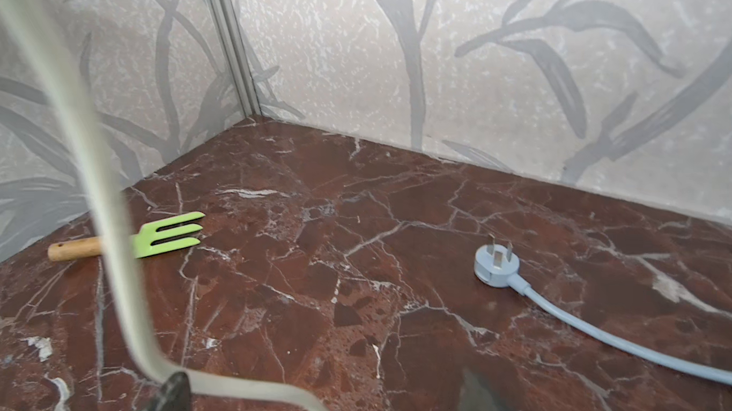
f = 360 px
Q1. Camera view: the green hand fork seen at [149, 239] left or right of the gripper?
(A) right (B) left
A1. (B) left

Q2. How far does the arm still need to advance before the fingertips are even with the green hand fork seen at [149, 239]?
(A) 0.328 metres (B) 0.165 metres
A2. (A) 0.328 metres

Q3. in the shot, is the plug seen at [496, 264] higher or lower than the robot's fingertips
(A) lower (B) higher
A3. (B) higher

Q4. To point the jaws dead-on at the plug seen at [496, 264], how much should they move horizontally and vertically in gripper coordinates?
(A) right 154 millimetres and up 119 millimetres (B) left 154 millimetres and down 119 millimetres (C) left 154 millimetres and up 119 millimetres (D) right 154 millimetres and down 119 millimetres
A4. (D) right 154 millimetres and down 119 millimetres

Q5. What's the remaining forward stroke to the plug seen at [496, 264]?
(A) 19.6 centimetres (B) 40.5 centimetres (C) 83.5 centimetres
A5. (A) 19.6 centimetres

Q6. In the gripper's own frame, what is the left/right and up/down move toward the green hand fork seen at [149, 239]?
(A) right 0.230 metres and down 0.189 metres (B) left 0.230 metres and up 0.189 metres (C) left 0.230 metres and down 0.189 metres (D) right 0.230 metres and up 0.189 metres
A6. (C) left 0.230 metres and down 0.189 metres

